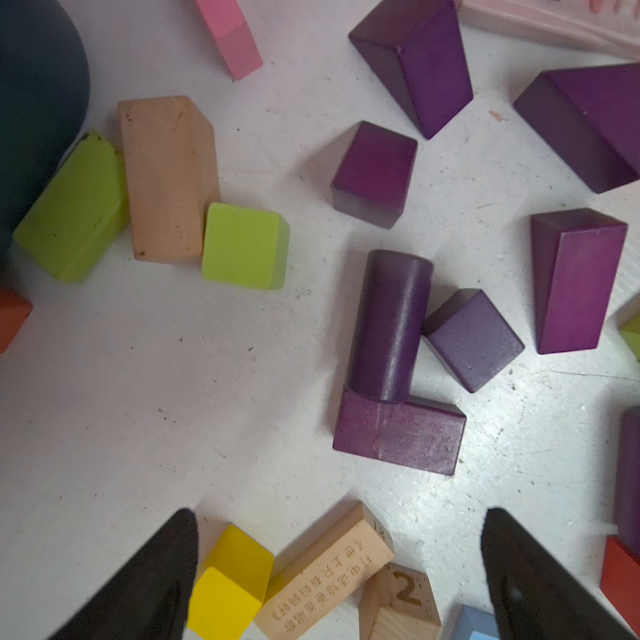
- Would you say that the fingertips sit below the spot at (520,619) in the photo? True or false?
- false
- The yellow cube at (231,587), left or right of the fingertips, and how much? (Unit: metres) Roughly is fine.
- left: 0.05 m
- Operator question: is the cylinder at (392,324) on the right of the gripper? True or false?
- true
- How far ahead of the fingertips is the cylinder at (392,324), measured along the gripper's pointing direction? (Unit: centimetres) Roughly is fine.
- 7 cm
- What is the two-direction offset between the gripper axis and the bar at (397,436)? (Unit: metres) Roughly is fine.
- right: 0.03 m; down: 0.03 m
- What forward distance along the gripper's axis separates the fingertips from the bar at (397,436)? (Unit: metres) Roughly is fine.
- 0.07 m
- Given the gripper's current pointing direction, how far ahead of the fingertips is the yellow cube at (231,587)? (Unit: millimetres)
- 33 mm
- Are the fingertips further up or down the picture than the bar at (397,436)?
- down
